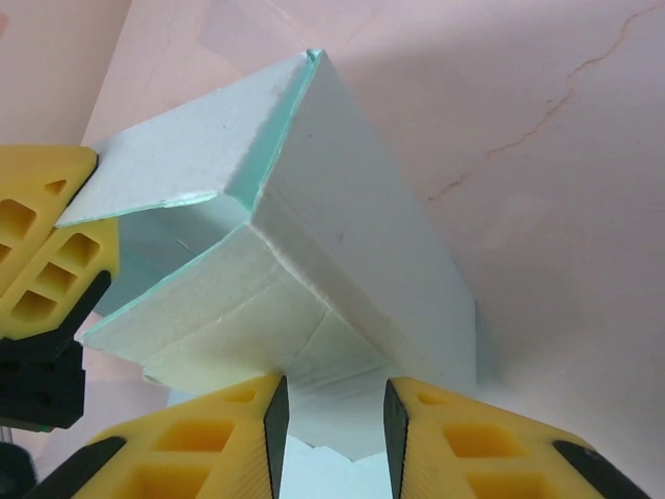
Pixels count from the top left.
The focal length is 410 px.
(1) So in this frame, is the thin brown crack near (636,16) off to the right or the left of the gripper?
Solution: right
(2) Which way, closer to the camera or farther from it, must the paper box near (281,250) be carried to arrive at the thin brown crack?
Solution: farther
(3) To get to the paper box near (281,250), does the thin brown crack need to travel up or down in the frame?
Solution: down
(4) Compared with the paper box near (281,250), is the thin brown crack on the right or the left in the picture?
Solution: right
